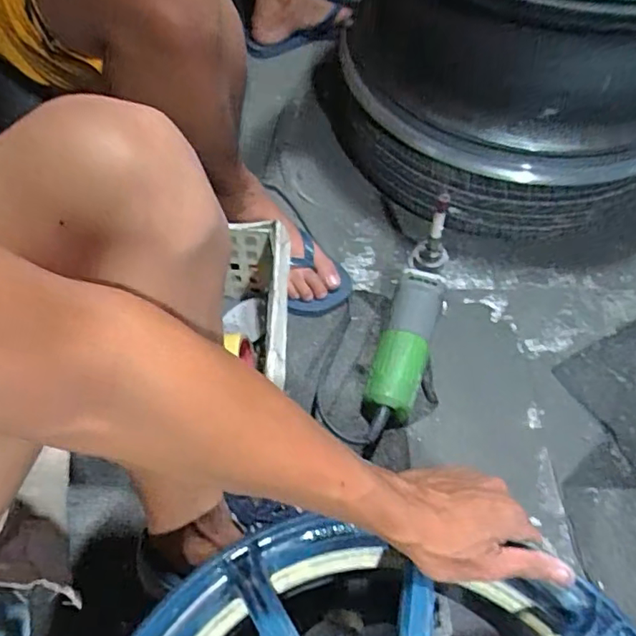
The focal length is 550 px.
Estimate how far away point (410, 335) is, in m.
0.67
